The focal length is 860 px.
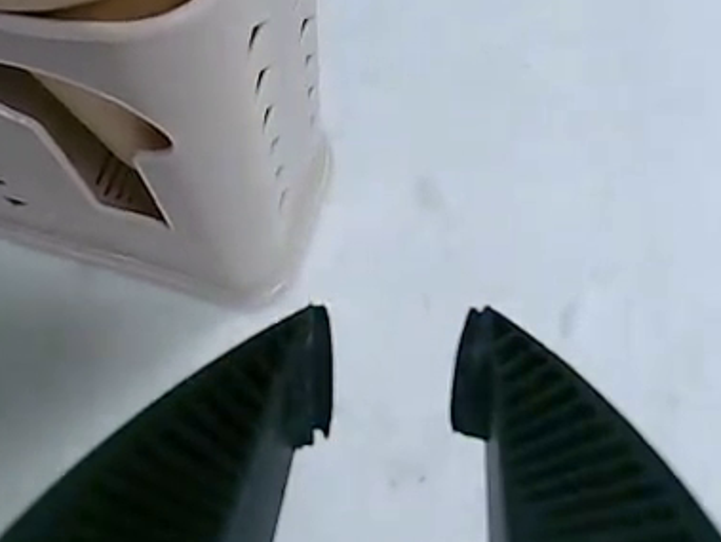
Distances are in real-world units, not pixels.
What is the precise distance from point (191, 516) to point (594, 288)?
222 millimetres

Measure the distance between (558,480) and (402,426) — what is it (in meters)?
0.18

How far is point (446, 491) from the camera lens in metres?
0.27

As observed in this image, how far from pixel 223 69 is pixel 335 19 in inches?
7.15

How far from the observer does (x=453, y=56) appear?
0.33 metres

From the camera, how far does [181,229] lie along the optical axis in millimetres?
234

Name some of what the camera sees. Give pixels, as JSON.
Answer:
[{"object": "basket", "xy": [124, 154]}]

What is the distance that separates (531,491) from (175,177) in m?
0.13

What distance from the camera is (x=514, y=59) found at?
0.33 meters

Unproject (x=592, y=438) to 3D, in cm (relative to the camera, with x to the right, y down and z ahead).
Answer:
(2.9, 2.1, 10.7)

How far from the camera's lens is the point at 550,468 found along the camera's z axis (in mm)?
102

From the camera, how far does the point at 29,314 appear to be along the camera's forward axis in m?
0.29

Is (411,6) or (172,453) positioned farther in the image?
(411,6)

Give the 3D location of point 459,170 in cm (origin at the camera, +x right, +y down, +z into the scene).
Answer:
(3.6, -3.7, 31.0)

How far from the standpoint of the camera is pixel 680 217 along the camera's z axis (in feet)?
0.99

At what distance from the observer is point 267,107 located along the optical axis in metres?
0.20

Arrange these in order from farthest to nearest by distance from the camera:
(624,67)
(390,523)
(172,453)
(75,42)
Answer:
(624,67)
(390,523)
(75,42)
(172,453)
